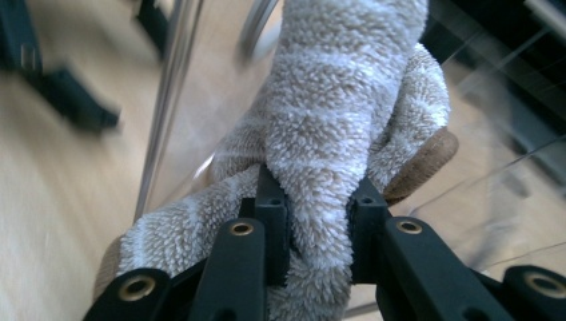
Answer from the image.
In this picture, how far from the camera is the surface at (531,281) in millimetres? 55
Determine whether the surface at (514,190) or the surface at (251,249) is closer to the camera. surface at (251,249)
farther from camera: the surface at (553,15) than the surface at (313,63)? Return a boolean. True
In this photo, does the surface at (182,173) lie less than 90 mm from the point the shot was taken from? Return a boolean. False
What depth does the camera see the surface at (16,121) at in millimetres? 145
